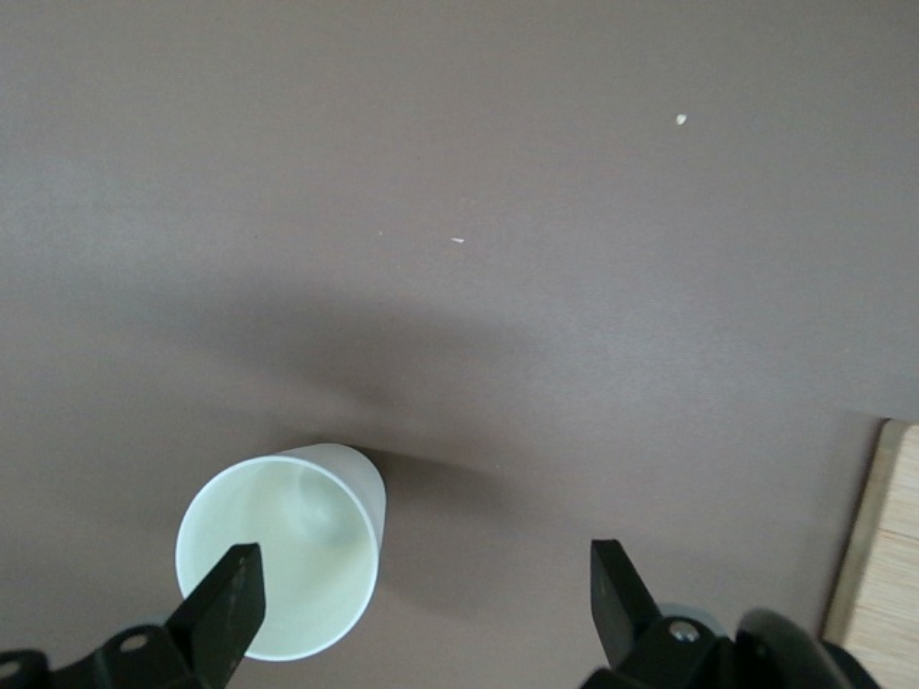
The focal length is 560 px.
Q: in the end effector's frame, how should the end effector translate to align with the wooden cutting board at pixel (872, 617), in centimeters? Answer in a sentence. Shift it 20.5 centimetres right and 7.9 centimetres down.
How far is the cup at pixel (310, 503) from where the fingertips are, in centimeters? Tell me briefly. 14.0 centimetres from the fingertips.
Forward gap along the gripper's axis between gripper tips and the wooden cutting board at pixel (872, 617), in centimeters? Tell me briefly. About 8.6 centimetres.
